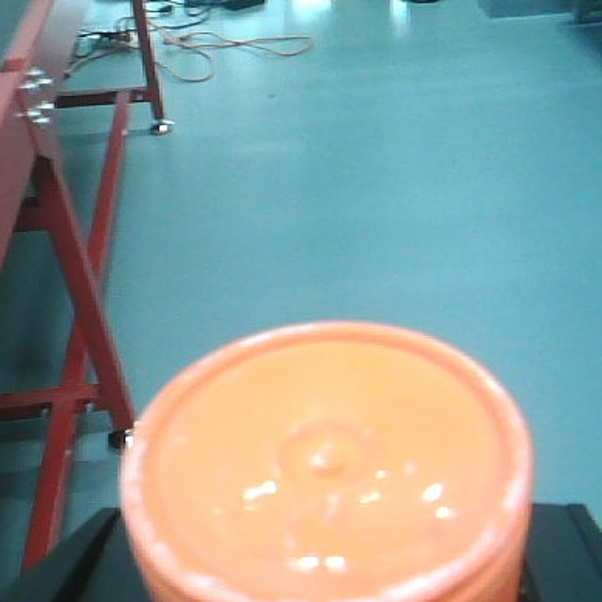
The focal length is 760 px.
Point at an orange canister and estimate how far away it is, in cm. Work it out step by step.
Location: (325, 480)
Edge pixels: (129, 532), (525, 532)
Size in pixels = 525 − 129 = 396 px
Physical size ≈ 4.6 cm
Depth = focal length × physical size / size in pixels = 760 × 4.6 / 396 = 8.8 cm
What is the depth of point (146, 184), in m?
2.219
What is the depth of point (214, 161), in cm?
230.5
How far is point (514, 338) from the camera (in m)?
1.717
